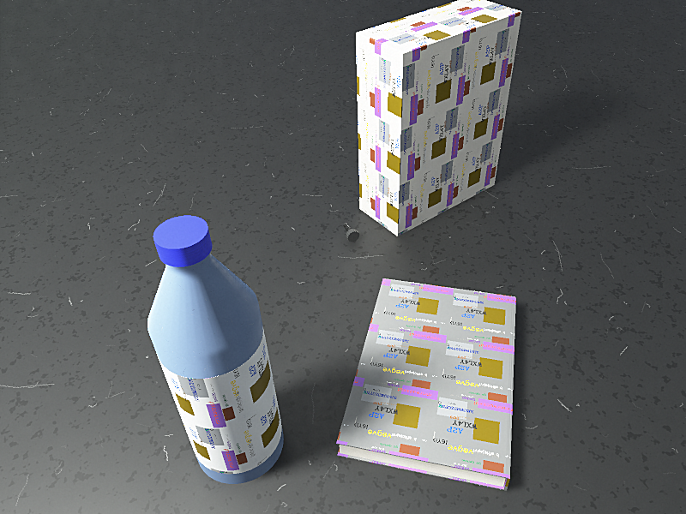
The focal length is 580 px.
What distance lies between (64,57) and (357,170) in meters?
0.69

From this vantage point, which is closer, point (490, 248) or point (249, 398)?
point (249, 398)

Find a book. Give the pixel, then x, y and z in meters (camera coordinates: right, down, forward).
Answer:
(435, 385), at (0.076, 0.105, 0.477)

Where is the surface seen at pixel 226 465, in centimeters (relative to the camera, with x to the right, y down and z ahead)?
(-8.4, 15.1, 42.0)

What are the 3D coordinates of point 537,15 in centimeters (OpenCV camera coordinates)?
(39.0, -48.5, 116.8)

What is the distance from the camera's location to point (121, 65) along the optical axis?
105.5cm

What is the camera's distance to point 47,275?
0.63 m

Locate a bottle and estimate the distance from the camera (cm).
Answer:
(214, 355), 34.3 cm

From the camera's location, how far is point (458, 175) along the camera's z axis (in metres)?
0.66

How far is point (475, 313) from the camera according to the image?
0.54m

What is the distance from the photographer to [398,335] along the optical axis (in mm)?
519

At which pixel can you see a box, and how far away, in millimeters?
(432, 109), 578 millimeters

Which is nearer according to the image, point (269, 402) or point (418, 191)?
point (269, 402)

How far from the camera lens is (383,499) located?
425mm

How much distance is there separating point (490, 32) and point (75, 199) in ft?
1.75

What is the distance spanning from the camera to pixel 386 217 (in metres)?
0.66

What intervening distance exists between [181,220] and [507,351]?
30.6cm

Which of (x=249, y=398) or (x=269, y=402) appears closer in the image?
(x=249, y=398)

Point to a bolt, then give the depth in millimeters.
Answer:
(351, 233), 641 millimeters

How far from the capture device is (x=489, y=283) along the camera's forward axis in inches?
23.28

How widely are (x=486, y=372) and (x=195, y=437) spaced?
0.782 feet
